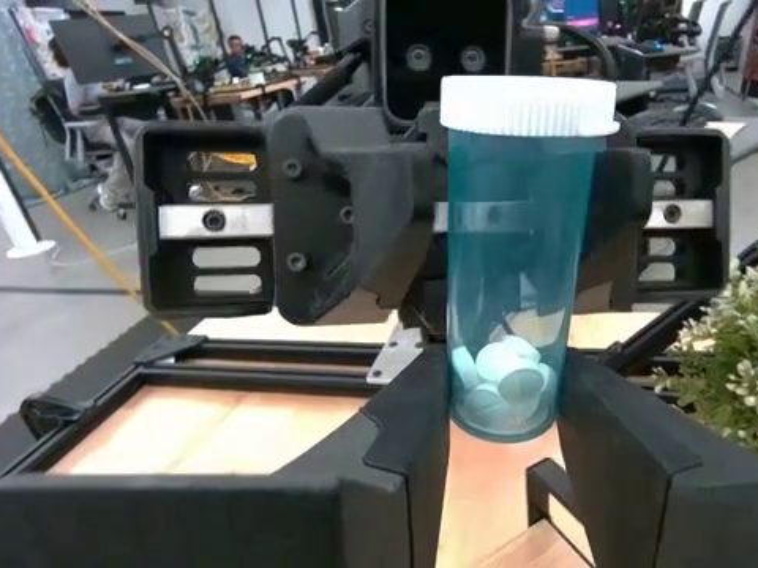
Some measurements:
<question>Robot, how far are your fingertips from the blue medicine bottle at (523, 269)? Give it in metres. Answer in JSON.</question>
<answer>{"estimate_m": 0.032}</answer>
